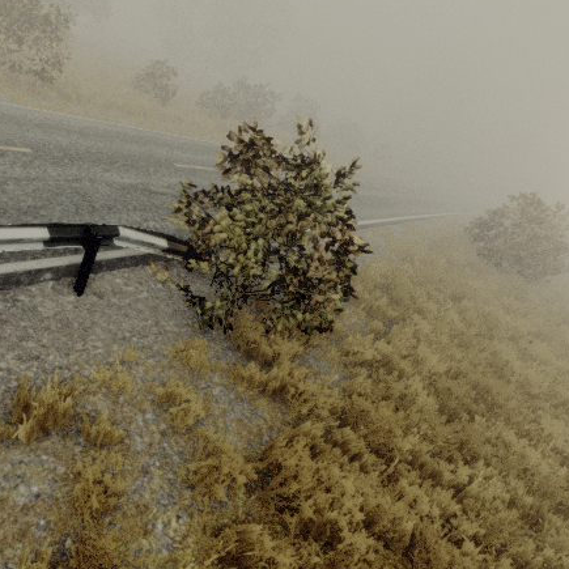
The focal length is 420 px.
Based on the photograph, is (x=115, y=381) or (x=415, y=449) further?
(x=415, y=449)

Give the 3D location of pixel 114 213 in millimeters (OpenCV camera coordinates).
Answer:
(-3008, -1247, 7093)

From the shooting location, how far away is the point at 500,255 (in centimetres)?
1812

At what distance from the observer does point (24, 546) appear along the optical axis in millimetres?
2658

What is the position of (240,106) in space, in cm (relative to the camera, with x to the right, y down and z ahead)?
(-301, -1169, 2708)

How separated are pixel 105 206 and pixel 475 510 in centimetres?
699

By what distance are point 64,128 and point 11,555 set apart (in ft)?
33.4

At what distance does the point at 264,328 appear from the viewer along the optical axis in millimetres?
6174

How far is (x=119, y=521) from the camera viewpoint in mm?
3088

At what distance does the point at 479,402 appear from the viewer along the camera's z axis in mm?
7305

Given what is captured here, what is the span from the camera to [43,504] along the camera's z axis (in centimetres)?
292

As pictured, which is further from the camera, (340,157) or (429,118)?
(429,118)

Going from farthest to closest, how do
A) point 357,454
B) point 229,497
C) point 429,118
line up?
point 429,118
point 357,454
point 229,497

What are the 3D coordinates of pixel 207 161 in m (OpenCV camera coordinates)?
(-2.56, -4.02, 13.40)

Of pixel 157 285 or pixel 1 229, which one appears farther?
pixel 157 285

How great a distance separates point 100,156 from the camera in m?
9.25

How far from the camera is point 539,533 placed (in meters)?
5.27

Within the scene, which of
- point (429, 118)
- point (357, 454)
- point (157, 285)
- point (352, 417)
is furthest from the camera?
point (429, 118)

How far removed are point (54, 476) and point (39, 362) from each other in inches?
50.0

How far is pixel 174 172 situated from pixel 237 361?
7016 mm

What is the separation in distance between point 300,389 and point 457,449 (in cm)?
290

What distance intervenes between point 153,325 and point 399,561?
368cm
